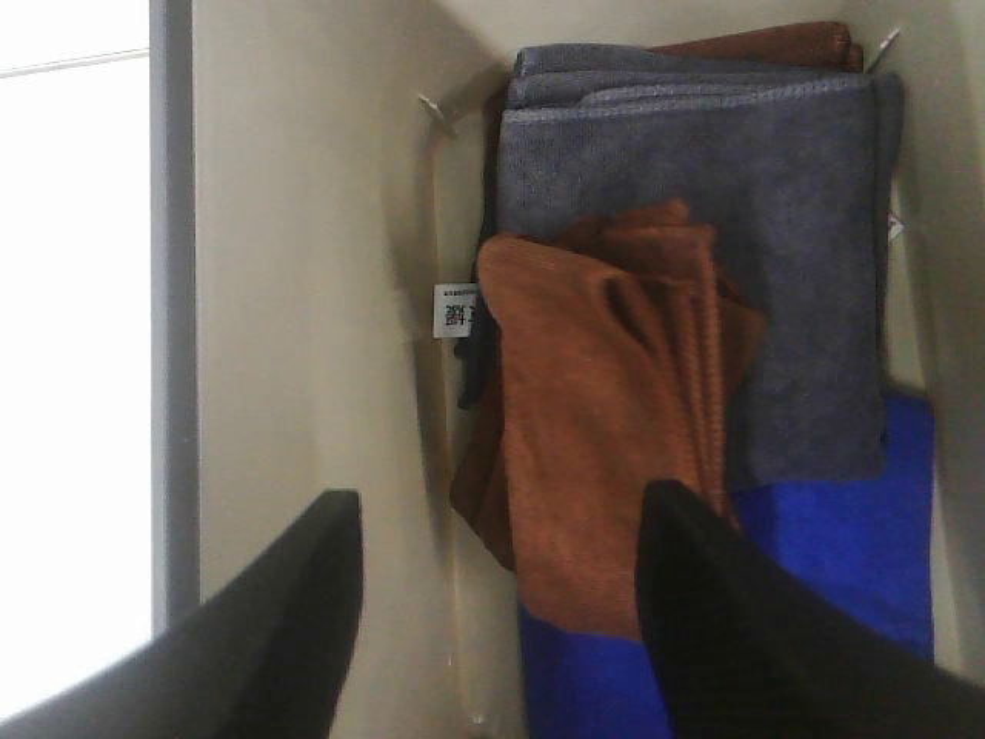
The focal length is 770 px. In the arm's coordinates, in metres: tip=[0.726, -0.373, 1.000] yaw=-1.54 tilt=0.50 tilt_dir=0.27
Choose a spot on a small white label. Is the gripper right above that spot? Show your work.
Small white label: pixel (451, 313)
Spot straight below the gripper: (541, 481)
Error right in the image ≈ -0.045 m
Error up in the image ≈ 0.074 m
Image right, in the arm's axes = (cos(yaw), sin(yaw)) = (cos(-1.54), sin(-1.54)) = (0.031, -1.000)
Image up, in the arm's axes = (-sin(yaw), cos(yaw)) = (1.000, 0.031)
Move = error right * image right + error up * image up = -0.045 * (0.031, -1.000) + 0.074 * (1.000, 0.031) = (0.073, 0.047) m
New position = tip + move = (0.726, -0.373) + (0.073, 0.047) = (0.799, -0.326) m
Distance to move = sqrt(0.073^2 + 0.047^2) = 0.087 m
Lined up (within 0.02 m)? 0.087 >= 0.02, so no
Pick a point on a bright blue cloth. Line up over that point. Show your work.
Bright blue cloth: pixel (831, 568)
Spot straight below the gripper: (541, 481)
Error right in the image ≈ 0.113 m
Error up in the image ≈ -0.035 m
Image right, in the arm's axes = (cos(yaw), sin(yaw)) = (cos(-1.54), sin(-1.54)) = (0.031, -1.000)
Image up, in the arm's axes = (-sin(yaw), cos(yaw)) = (1.000, 0.031)
Move = error right * image right + error up * image up = 0.113 * (0.031, -1.000) + (-0.035) * (1.000, 0.031) = (-0.031, -0.114) m
New position = tip + move = (0.726, -0.373) + (-0.031, -0.114) = (0.695, -0.487) m
Distance to move = sqrt((-0.031)^2 + (-0.114)^2) = 0.118 m
Lined up before moving (within 0.02 m)? 0.118 >= 0.02, so no
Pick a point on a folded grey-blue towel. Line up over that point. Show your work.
Folded grey-blue towel: pixel (770, 199)
Spot straight below the gripper: (541, 481)
Error right in the image ≈ 0.092 m
Error up in the image ≈ 0.112 m
Image right, in the arm's axes = (cos(yaw), sin(yaw)) = (cos(-1.54), sin(-1.54)) = (0.031, -1.000)
Image up, in the arm's axes = (-sin(yaw), cos(yaw)) = (1.000, 0.031)
Move = error right * image right + error up * image up = 0.092 * (0.031, -1.000) + 0.112 * (1.000, 0.031) = (0.115, -0.089) m
New position = tip + move = (0.726, -0.373) + (0.115, -0.089) = (0.841, -0.462) m
Distance to move = sqrt(0.115^2 + (-0.089)^2) = 0.145 m
Lined up before moving (within 0.02 m)? 0.145 >= 0.02, so no
